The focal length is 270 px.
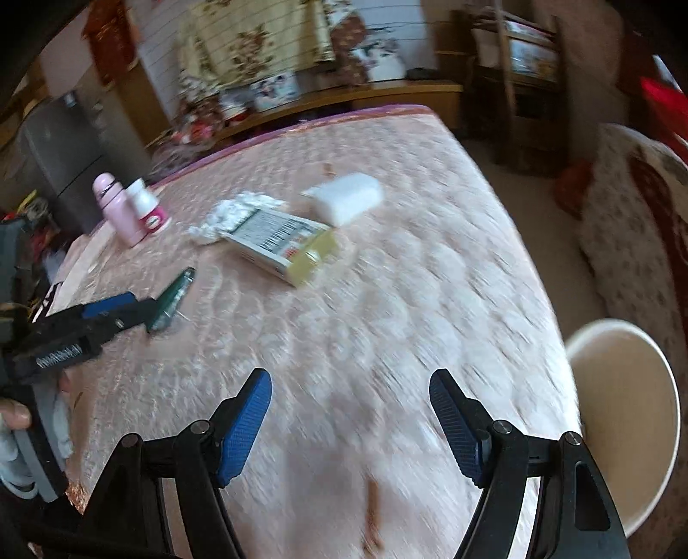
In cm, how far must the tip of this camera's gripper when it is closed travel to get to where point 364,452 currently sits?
4.5

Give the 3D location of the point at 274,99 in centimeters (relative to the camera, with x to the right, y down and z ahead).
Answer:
(-39.2, -113.1, 109.5)

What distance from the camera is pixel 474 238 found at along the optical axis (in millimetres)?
203

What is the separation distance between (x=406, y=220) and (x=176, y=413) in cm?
26.1

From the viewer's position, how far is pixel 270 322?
199 millimetres

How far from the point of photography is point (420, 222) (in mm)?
228

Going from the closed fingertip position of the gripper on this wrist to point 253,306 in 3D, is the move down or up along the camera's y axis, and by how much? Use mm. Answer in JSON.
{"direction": "up", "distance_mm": 36}

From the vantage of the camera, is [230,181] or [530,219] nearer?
[230,181]

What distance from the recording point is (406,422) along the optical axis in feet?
0.443

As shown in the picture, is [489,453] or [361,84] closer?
[489,453]

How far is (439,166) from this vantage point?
28.5 centimetres

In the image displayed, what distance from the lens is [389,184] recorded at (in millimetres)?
278

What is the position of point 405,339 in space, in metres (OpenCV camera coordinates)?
(0.038, 0.022, 0.166)

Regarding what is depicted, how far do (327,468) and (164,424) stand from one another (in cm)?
14.2

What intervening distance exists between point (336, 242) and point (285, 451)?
0.175 metres

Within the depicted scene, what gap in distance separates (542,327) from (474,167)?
0.770 ft

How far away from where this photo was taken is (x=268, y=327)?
0.196 m

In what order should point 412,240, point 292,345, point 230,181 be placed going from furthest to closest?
point 230,181
point 412,240
point 292,345

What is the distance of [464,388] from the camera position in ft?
0.452

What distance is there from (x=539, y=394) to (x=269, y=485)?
170 millimetres

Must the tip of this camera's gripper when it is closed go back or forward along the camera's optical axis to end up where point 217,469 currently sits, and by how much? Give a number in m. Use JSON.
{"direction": "back", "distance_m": 0.070}

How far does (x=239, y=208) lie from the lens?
265mm

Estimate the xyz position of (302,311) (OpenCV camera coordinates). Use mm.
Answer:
(-33, 5, 198)

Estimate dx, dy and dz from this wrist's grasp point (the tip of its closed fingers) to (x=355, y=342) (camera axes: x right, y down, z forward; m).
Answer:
(0.005, -0.012, 0.044)

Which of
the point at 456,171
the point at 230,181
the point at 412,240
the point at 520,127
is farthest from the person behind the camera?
the point at 520,127

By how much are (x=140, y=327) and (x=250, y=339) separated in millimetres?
170

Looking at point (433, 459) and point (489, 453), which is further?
point (433, 459)
